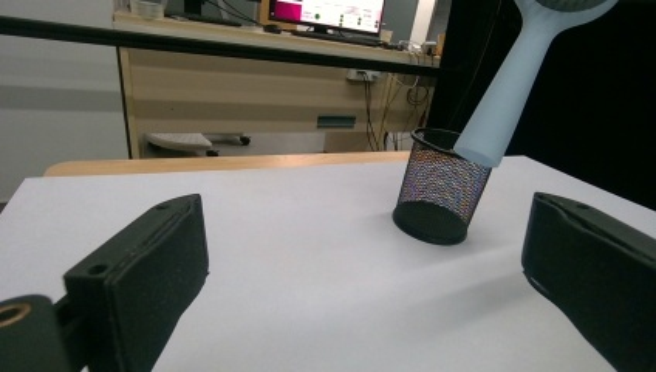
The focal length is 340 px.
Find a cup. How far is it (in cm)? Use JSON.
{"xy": [444, 180], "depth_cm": 31.8}
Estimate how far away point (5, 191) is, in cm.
117.0
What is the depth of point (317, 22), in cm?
171.2
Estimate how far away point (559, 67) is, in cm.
107.8
